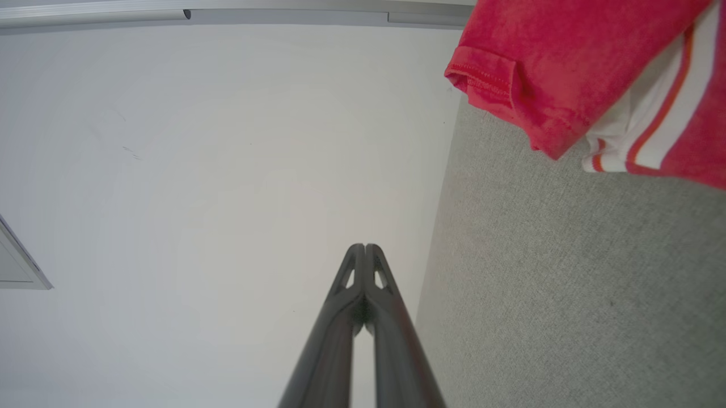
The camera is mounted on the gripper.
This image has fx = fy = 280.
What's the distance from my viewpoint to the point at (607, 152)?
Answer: 13.4 centimetres
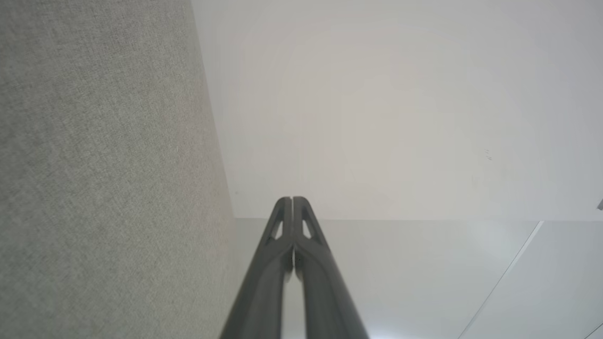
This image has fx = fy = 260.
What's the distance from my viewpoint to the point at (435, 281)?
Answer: 86.5 centimetres
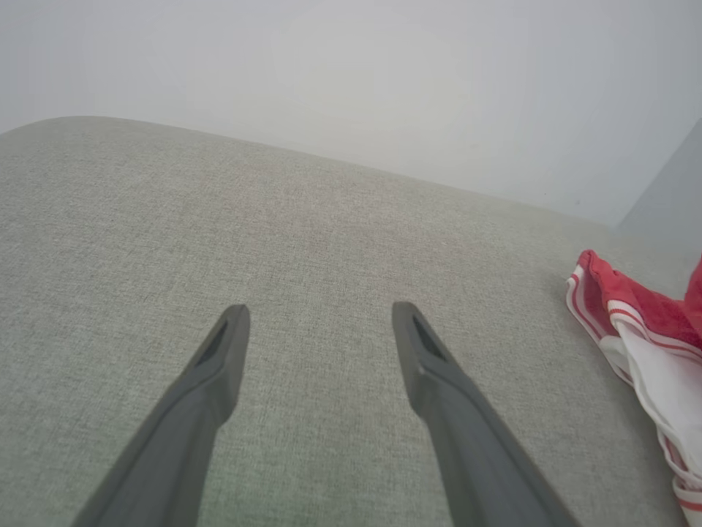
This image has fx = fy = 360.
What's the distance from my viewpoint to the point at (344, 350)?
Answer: 19.8 centimetres
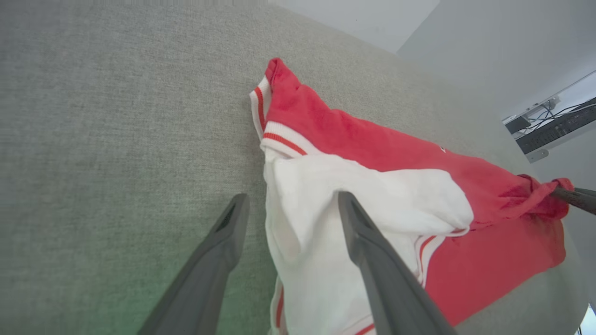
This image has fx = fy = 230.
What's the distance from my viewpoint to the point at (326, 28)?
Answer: 29.6 centimetres
